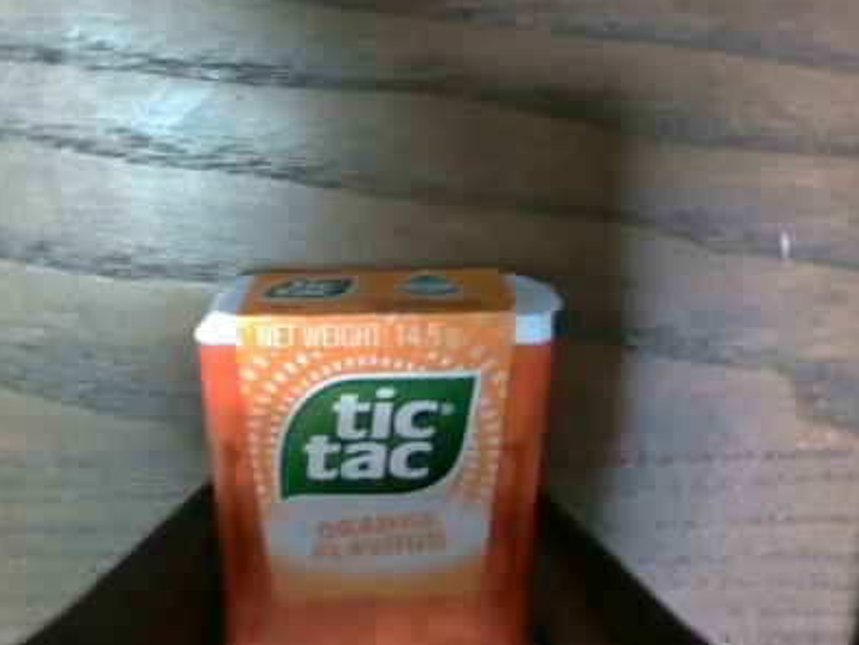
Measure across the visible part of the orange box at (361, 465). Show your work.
True size ≈ 3.5 cm
Edge pixels: (213, 465), (538, 465)
Size in the image = 538 − 213 = 325 px
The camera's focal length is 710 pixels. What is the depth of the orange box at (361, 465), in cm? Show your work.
Distance from the camera = focal length × true size / size in the image = 710 × 3.5 / 325 = 7.6 cm
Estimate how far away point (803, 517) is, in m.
0.095
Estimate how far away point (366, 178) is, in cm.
8.3
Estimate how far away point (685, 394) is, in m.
0.090
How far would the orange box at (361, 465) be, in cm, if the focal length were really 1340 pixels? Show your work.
Distance from the camera = focal length × true size / size in the image = 1340 × 3.5 / 325 = 14.4 cm
